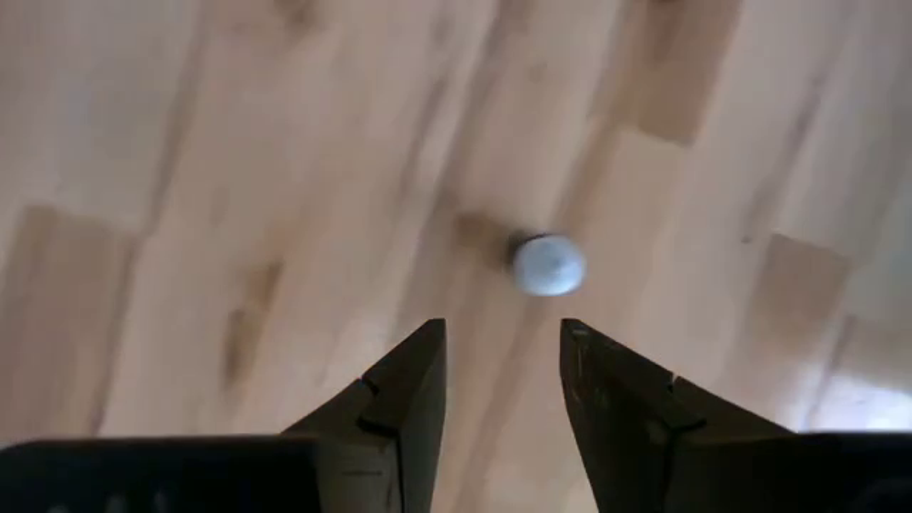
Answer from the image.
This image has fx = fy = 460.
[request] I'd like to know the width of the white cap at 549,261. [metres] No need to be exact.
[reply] 0.02 m
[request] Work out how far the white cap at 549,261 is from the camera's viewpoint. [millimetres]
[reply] 141 mm
